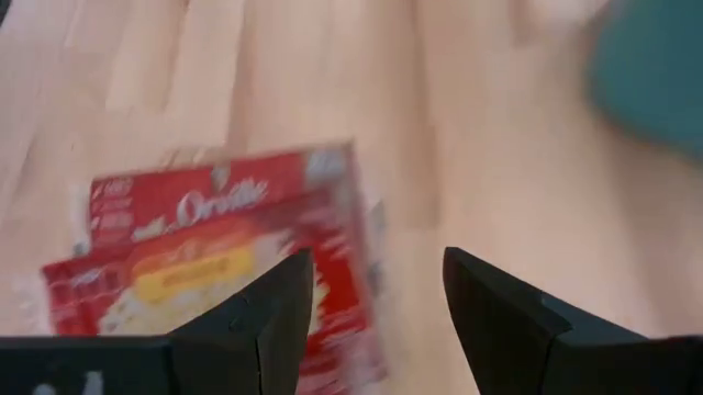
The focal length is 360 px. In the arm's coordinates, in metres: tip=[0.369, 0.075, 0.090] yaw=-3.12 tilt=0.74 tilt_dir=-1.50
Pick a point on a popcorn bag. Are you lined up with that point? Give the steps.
Popcorn bag: at (196, 226)
Spot straight below the gripper: (375, 297)
Offset right in the picture ≈ -0.101 m
Offset up in the picture ≈ 0.037 m
Picture right, in the arm's axes = (cos(yaw), sin(yaw)) = (cos(-3.12), sin(-3.12)) = (-1.000, -0.022)
Picture up, in the arm's axes = (-sin(yaw), cos(yaw)) = (0.022, -1.000)
Move = offset right × picture right + offset up × picture up = -0.101 × (-1.000, -0.022) + 0.037 × (0.022, -1.000) = (0.102, -0.035) m
Goal = tip + move = (0.369, 0.075) + (0.102, -0.035) = (0.471, 0.040) m
Distance to move = √(0.102² + (-0.035)²) = 0.108 m
Lined up (within 0.02 m)? 0.108 ≥ 0.02, so no
